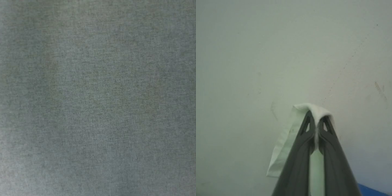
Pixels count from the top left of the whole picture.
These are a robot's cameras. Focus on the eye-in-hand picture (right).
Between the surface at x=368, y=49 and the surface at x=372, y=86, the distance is 4.8 centimeters.
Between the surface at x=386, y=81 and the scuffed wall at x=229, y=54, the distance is 20.0 centimeters.
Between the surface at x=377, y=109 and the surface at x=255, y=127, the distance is 17.7 centimeters.
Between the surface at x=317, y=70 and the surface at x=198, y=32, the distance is 14.6 centimeters.
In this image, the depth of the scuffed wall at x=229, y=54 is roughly 17.5 centimeters.
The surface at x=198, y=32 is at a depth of 17.2 centimeters.
